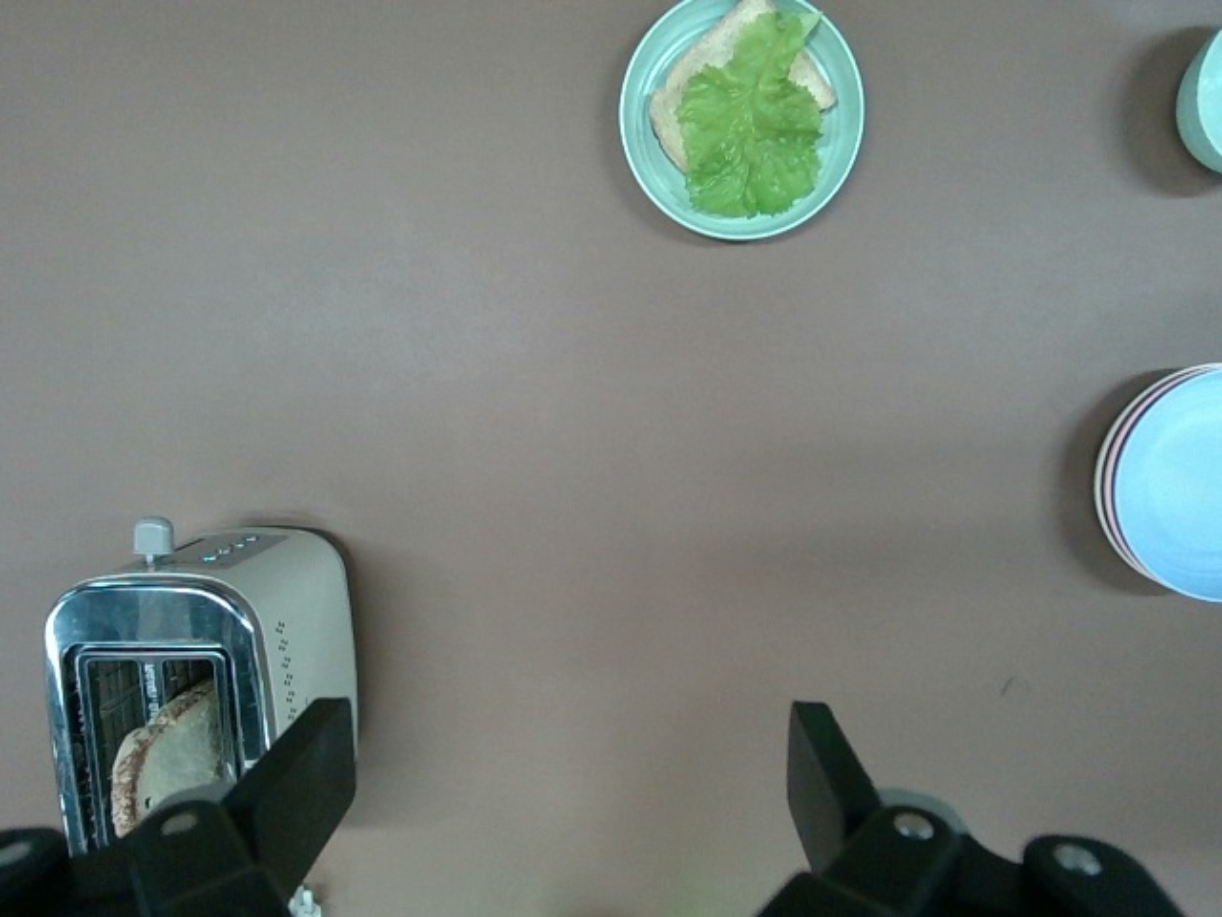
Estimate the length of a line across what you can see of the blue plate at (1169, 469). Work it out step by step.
True span ≈ 16.3 cm
Opposite edges: (1167, 392), (1167, 585)
Span in pixels = 585 − 392 = 193 px
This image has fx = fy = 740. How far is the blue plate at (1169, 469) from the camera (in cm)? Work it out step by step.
Distance from the camera = focal length × true span ÷ span in pixels = 740 × 16.3 ÷ 193 = 62.5 cm
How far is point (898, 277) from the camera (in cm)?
63.2
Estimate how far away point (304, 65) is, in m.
0.611
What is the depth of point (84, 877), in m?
0.101
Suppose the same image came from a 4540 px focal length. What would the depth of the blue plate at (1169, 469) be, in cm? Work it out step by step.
Distance from the camera = focal length × true span ÷ span in pixels = 4540 × 16.3 ÷ 193 = 383.4 cm
